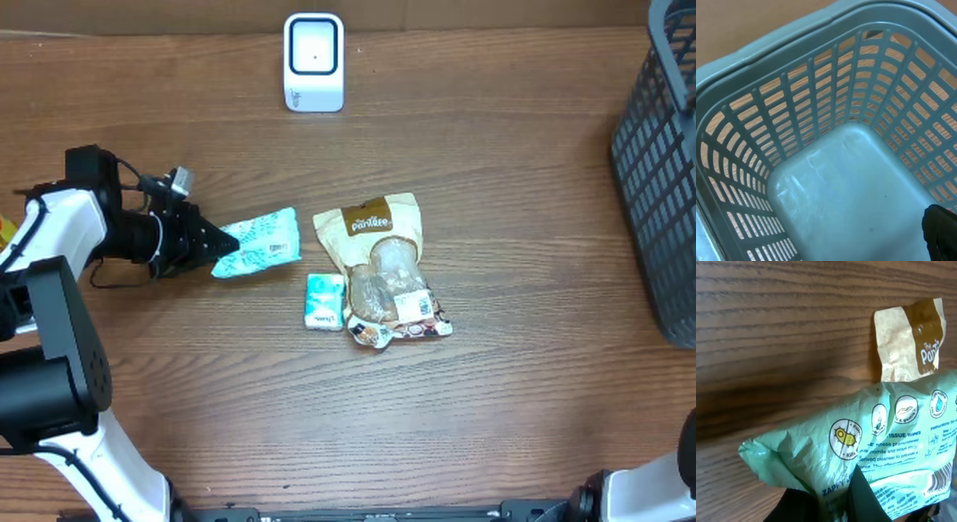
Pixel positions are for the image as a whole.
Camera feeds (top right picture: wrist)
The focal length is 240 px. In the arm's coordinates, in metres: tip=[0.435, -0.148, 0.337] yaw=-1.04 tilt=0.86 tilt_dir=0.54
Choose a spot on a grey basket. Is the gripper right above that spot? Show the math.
Grey basket: pixel (820, 109)
Where the gripper would land: (812, 231)
Error right in the picture ≈ 0.011 m
Error up in the picture ≈ 0.167 m
Picture right, in the arm's axes = (cos(yaw), sin(yaw)) = (cos(-1.04), sin(-1.04)) = (0.506, -0.862)
Picture up, in the arm's axes = (-sin(yaw), cos(yaw)) = (0.862, 0.506)
Move = error right * picture right + error up * picture up = 0.011 * (0.506, -0.862) + 0.167 * (0.862, 0.506) = (0.150, 0.075) m
Target = tip + move = (0.435, -0.148) + (0.150, 0.075) = (0.585, -0.073) m
Length of the move = sqrt(0.150^2 + 0.075^2) = 0.168 m
Lined up (within 0.02 m)? 0.168 >= 0.02, so no
